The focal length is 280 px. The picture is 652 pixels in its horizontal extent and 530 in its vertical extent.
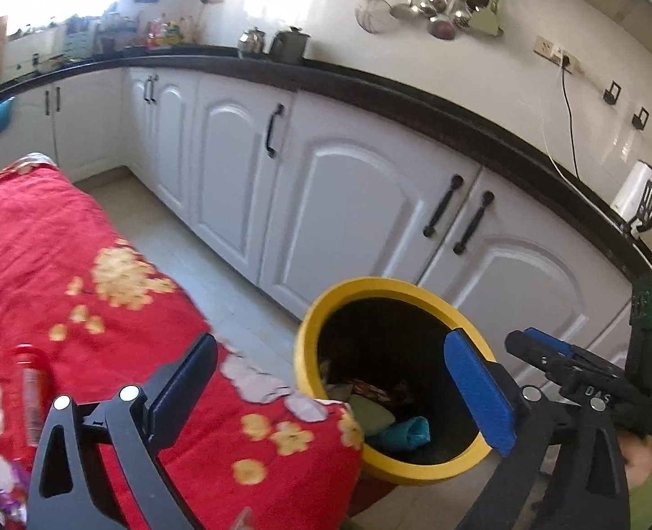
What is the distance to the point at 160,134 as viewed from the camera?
882 mm

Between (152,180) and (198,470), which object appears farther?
(152,180)

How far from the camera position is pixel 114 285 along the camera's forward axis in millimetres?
183

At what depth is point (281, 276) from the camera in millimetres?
779

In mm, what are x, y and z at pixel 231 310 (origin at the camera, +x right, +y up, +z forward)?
(-321, -154, 899)

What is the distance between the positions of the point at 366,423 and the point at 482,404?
0.370m

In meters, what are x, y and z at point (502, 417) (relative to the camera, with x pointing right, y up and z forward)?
(0.053, -0.047, 0.062)

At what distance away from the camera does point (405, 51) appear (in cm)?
77.3

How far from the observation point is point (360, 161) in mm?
499

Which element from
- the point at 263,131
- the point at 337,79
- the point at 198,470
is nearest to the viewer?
the point at 198,470

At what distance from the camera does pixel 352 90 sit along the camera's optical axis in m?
0.421

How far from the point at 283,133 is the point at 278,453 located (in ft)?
1.948

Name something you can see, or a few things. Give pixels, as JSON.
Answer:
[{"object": "red floral cloth", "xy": [57, 243]}, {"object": "crumpled purple-and-white wrapper", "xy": [4, 497]}]

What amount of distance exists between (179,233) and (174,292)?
102.1cm

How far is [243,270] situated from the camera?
88.8cm

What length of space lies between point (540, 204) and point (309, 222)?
1.585ft

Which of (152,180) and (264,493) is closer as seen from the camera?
(264,493)

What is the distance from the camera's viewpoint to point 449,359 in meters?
0.104
